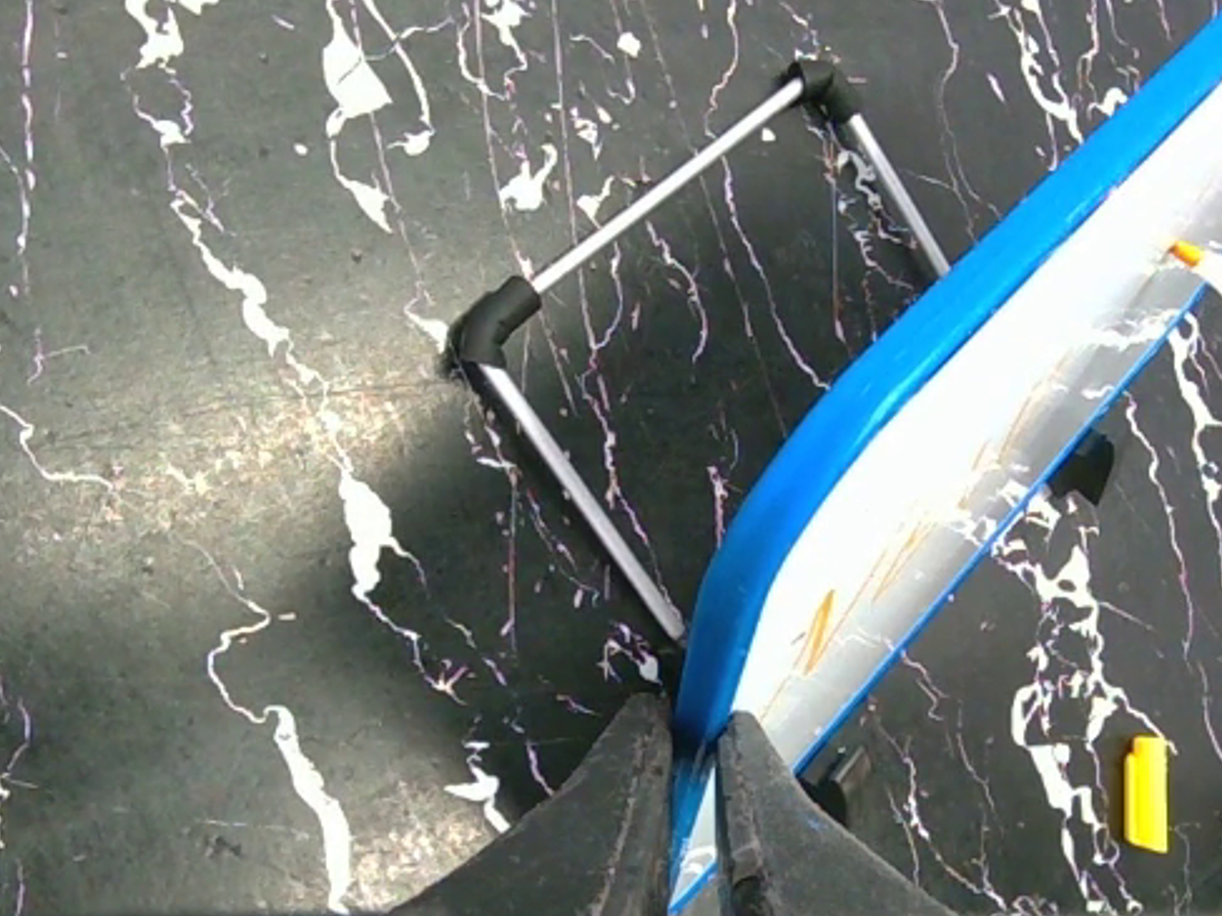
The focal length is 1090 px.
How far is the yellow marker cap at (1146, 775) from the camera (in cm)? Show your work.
Real size ≈ 4.0 cm
Edge pixels: (1146, 736), (1146, 846)
Size in the image = 846 - 736 = 110 px
Distance = focal length · real size / size in the image = 1090 · 4.0 / 110 = 39.6 cm
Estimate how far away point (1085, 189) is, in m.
0.108
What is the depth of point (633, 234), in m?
0.298
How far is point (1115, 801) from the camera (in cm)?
39.8
